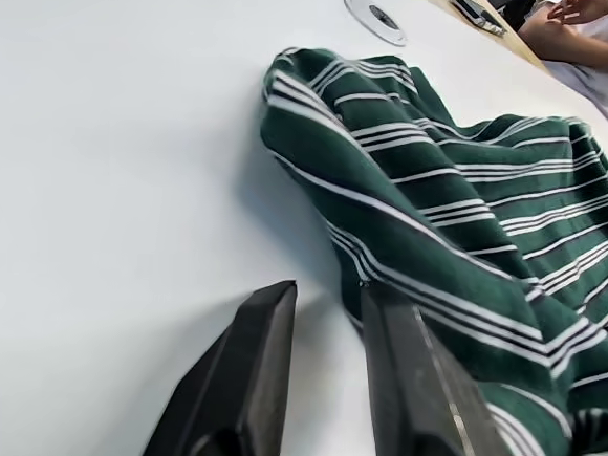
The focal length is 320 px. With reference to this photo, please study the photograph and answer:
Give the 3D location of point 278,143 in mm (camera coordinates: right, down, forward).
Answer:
(-9, -30, 117)

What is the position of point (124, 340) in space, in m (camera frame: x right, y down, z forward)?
(-0.047, 0.029, 0.083)

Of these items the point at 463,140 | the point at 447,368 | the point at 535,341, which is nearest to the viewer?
the point at 447,368

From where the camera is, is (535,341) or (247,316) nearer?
(247,316)

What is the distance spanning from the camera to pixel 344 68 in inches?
5.86

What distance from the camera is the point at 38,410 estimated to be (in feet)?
0.226

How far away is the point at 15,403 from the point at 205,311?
0.045 meters

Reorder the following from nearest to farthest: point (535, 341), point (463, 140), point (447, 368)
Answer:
1. point (447, 368)
2. point (535, 341)
3. point (463, 140)

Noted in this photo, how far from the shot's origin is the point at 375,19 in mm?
286

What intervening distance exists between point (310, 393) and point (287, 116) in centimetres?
9.2

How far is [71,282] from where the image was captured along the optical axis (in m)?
0.084

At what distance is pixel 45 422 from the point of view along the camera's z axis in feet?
0.224

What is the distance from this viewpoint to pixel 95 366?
0.077 metres

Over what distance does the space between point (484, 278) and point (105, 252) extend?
117mm

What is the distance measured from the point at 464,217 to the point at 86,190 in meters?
0.133

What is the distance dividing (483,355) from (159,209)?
0.114 m

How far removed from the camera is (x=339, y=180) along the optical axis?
0.351ft

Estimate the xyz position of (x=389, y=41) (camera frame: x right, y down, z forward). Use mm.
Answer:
(71, -154, 276)

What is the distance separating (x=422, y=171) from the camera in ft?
0.434

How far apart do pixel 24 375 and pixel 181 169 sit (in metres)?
0.074

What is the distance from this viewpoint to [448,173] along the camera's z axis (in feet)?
0.432

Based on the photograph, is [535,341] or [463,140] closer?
[535,341]

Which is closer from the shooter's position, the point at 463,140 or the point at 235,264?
the point at 235,264
